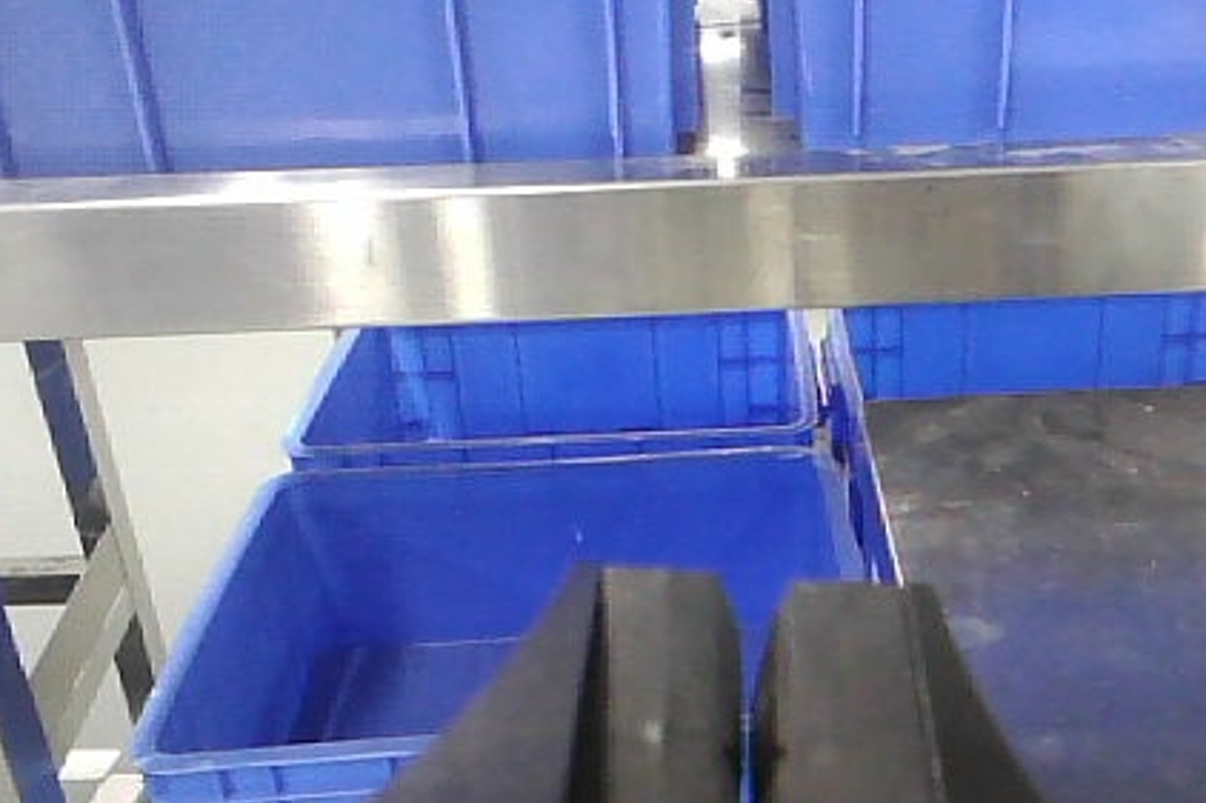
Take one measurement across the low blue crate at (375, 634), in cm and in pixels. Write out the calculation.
Physical size: about 49.3 cm
Endpoints: (136, 737), (801, 454)
Size in the image = sqrt((801 - 136)^2 + (737 - 454)^2) = 723 px
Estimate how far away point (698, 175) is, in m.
0.585
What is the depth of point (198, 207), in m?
0.572
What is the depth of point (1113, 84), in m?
0.630
